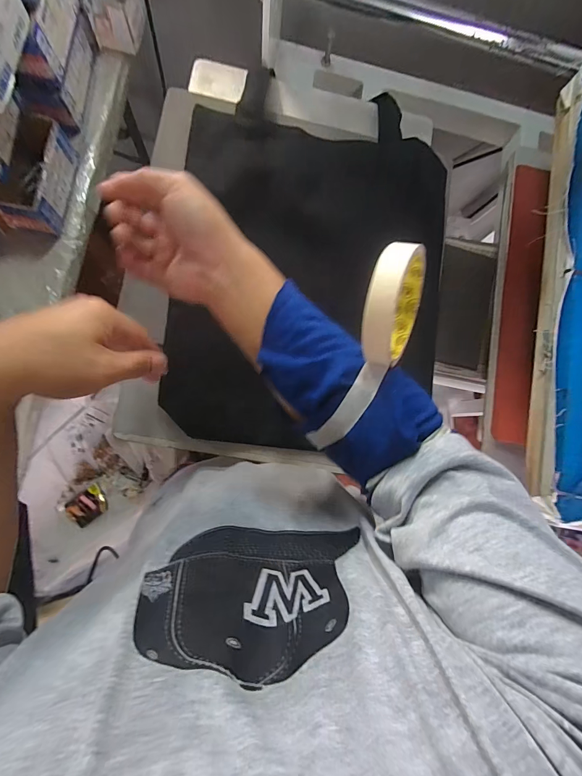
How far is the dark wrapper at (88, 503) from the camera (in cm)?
89.6
